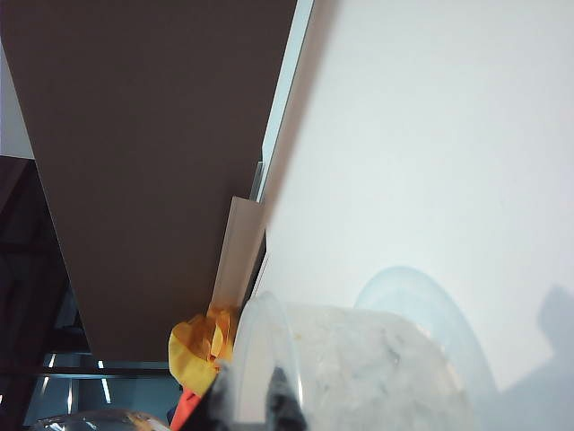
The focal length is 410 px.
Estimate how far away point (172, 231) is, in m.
0.750
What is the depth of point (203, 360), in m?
0.875
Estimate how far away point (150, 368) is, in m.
3.331
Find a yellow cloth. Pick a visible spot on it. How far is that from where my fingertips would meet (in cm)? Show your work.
Where the fingertips would meet: at (254, 373), depth ≈ 9.6 cm
Yellow cloth: at (202, 340), depth ≈ 92.7 cm
Forward = object depth − fingertip depth = 92.7 − 9.6 = 83.1 cm
Right of the fingertips ≈ -19.5 cm
Down from the fingertips ≈ 24.9 cm
Total distance = √(forward² + right² + down²) = √(83.1² + (-19.5)² + 24.9²) = 88.9 cm
